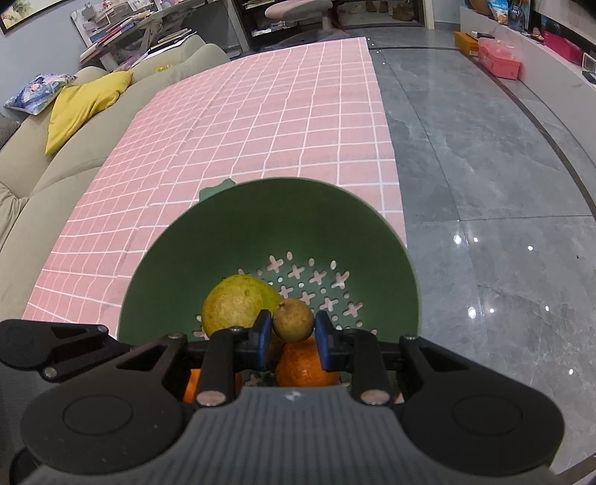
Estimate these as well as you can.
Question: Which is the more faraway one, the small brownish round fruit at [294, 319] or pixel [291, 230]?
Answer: Probably pixel [291, 230].

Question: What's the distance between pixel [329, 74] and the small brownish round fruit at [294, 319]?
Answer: It's about 0.513 m.

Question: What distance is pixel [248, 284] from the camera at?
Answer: Somewhere near 0.184 m.

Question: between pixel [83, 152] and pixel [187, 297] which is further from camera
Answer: pixel [83, 152]

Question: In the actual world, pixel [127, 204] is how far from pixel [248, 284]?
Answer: Close to 0.337 m.

